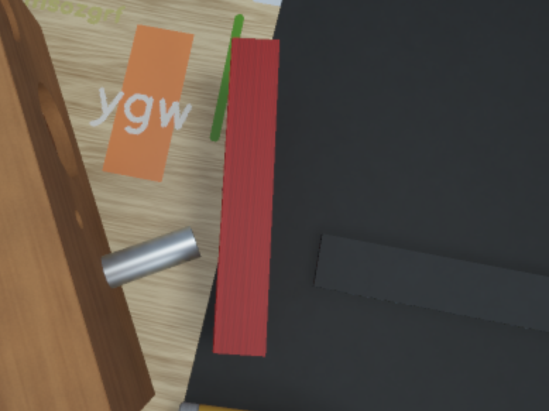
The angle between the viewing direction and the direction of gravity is 9°.
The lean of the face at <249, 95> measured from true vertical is 90°.
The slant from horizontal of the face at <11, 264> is 0°.
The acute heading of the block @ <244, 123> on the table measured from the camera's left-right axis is 87°.
